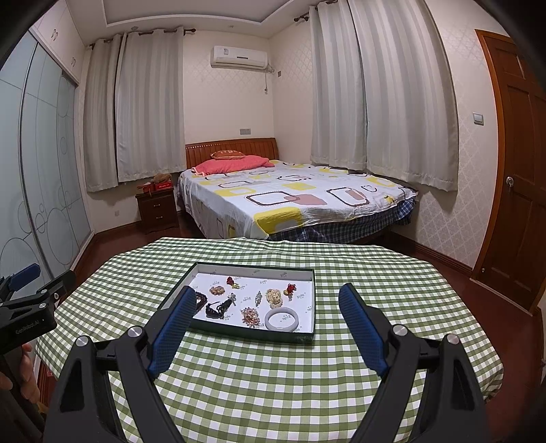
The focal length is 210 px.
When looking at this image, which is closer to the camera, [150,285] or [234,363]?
[234,363]

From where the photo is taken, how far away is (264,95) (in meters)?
2.628

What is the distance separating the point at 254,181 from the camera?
1.522 meters

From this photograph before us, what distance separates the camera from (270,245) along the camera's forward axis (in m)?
0.745

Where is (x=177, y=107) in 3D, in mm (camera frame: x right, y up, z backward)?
(-1066, 1520, -2024)

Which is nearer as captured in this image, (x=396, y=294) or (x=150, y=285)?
(x=396, y=294)

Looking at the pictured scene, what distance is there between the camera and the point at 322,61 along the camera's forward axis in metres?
1.639

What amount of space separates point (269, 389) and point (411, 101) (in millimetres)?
1871

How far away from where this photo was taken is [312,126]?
2.241 metres

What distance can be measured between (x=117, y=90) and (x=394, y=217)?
3.063 m

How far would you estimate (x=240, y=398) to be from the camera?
0.242m

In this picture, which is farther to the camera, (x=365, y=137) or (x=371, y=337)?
(x=365, y=137)

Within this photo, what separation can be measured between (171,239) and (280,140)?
2.523 meters

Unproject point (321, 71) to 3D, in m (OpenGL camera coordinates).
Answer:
(0.602, 1.774, -1.707)

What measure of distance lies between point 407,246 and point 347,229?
94.7 centimetres

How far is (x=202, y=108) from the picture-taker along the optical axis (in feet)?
7.570

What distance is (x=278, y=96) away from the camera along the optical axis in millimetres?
2584
